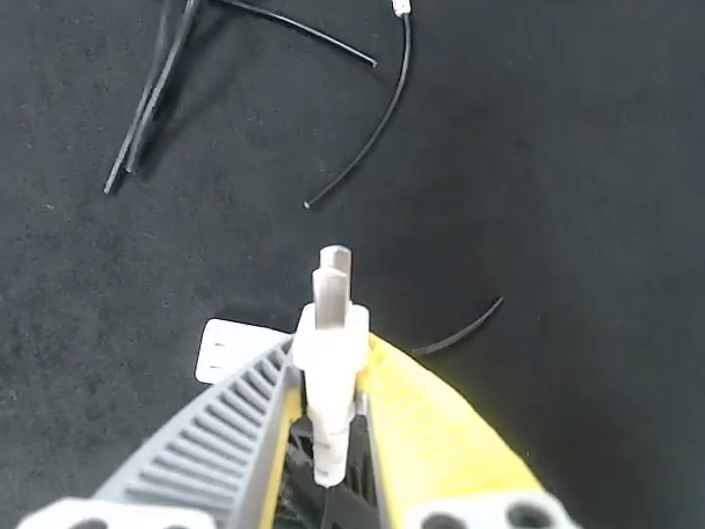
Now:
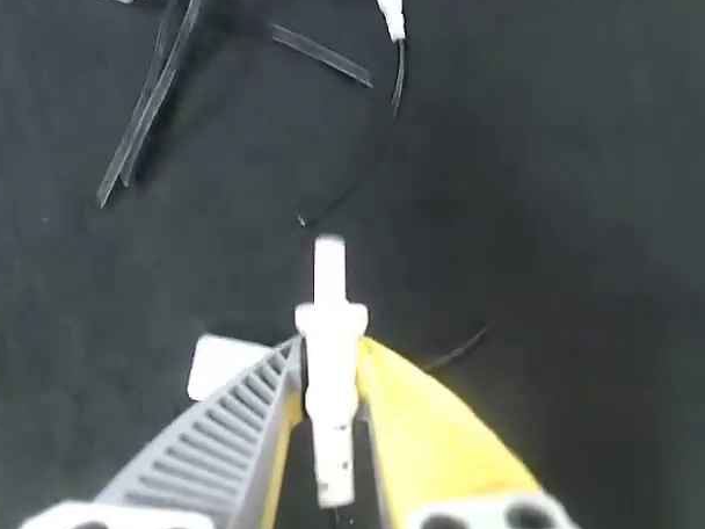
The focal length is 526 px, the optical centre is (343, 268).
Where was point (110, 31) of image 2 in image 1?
[112, 22]
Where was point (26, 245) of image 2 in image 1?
[35, 234]
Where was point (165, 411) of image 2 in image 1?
[174, 395]
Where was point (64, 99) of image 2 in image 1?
[68, 90]
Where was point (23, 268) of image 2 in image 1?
[33, 257]
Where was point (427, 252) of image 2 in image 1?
[429, 232]
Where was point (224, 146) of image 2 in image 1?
[226, 133]
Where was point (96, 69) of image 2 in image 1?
[99, 59]
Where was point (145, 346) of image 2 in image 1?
[154, 331]
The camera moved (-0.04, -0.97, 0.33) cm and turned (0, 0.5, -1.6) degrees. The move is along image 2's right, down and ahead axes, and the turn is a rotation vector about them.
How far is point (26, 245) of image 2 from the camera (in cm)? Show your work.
In image 1: (35, 234)
Lens distortion: small
Without the rotation = (35, 234) rotated by (0, -0.5, 1.6) degrees = (30, 225)
Shift in y = 225 − 245 = -20 px
Pixels from centre = 225 − 268 = -43 px
Depth = (focal length × move down − pixels from centre × move ahead) ÷ shift = (526 × (-0.97) − (-43) × 0.33) ÷ (-20) = (-510.22 − (-14.19)) ÷ (-20) = -496.03 ÷ (-20) = 24.8 cm
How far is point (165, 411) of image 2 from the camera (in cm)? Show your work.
In image 1: (174, 395)
Lens distortion: small
Without the rotation = (174, 395) rotated by (0, -0.5, 1.6) degrees = (165, 391)
Shift in y = 391 − 411 = -20 px
Pixels from centre = 391 − 268 = 123 px
Depth = (focal length × move down − pixels from centre × move ahead) ÷ shift = (526 × (-0.97) − 123 × 0.33) ÷ (-20) = (-510.22 − 40.59) ÷ (-20) = -550.81 ÷ (-20) = 27.5 cm
